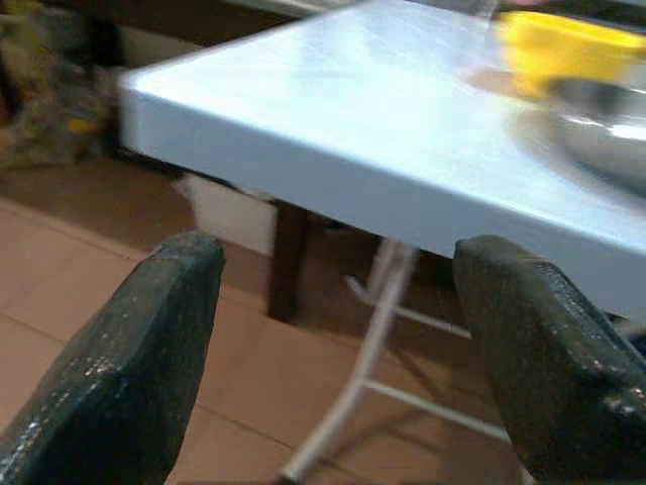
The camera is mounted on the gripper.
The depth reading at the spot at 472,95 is 32.8 cm.
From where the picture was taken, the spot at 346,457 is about 80.2 cm away.
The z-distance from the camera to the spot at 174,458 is 7.3 cm.
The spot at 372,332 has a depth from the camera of 75.2 cm.
